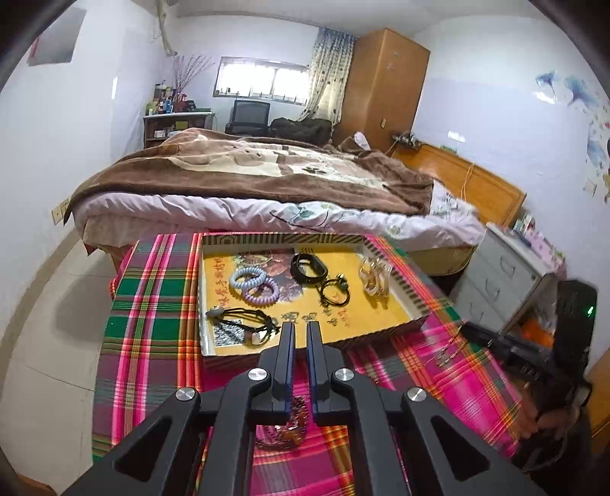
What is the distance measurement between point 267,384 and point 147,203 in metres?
0.707

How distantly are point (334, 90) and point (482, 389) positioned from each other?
3.017 metres

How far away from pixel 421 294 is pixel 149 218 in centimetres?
74.0

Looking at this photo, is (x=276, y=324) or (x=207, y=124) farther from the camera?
(x=207, y=124)

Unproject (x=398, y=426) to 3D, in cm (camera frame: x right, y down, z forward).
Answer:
(3.4, 5.6, 6.3)

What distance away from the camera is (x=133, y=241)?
594 millimetres

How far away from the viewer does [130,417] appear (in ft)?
0.495

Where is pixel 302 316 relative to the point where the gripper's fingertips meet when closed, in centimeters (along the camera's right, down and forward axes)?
(0.1, 3.3, 18.5)

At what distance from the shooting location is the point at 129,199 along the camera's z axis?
0.544 meters

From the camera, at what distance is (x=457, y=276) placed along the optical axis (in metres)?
1.067

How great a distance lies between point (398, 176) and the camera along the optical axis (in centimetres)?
146.5

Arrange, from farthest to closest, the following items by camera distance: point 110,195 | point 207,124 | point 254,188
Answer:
1. point 207,124
2. point 254,188
3. point 110,195

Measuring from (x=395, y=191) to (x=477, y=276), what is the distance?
0.660 m

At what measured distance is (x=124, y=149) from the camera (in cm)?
145.9

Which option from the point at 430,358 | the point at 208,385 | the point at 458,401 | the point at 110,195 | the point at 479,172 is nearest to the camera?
the point at 208,385

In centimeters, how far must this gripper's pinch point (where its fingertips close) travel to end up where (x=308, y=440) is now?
14.8

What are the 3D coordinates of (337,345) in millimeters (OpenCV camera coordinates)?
(42, 93, 265)

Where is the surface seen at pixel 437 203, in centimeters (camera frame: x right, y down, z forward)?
(79.4, -37.6, 118.4)

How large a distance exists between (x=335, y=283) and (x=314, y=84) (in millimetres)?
2797

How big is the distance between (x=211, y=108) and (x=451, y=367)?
9.930 feet

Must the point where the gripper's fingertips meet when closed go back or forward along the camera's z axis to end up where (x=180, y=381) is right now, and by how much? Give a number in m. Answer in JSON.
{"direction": "forward", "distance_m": 0.075}

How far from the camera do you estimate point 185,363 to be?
0.737 feet

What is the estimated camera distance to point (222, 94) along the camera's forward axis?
209.6 cm

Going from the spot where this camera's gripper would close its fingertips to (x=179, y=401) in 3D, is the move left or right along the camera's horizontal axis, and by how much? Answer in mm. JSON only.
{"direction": "left", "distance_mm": 40}

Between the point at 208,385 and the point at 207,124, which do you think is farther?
the point at 207,124

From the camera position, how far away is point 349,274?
416 mm

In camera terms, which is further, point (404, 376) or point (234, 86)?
point (234, 86)
